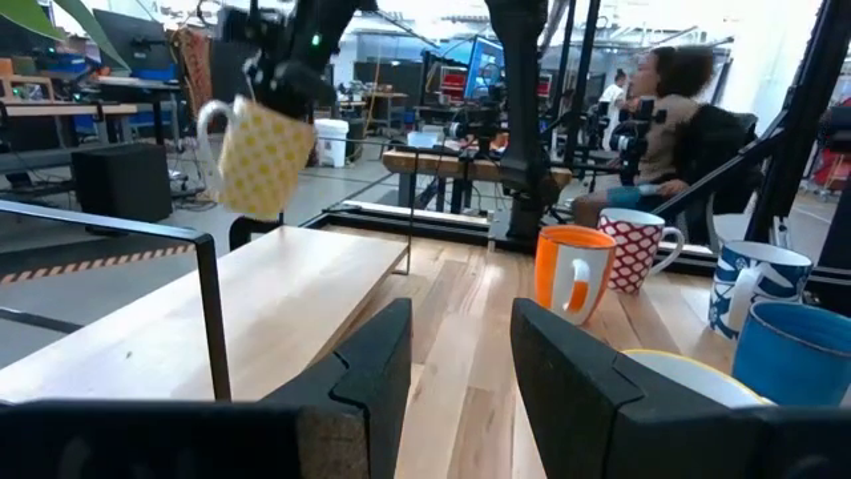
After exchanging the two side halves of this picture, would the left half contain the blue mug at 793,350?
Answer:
Yes.
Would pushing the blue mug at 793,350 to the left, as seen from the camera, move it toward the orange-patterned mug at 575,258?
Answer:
Yes.
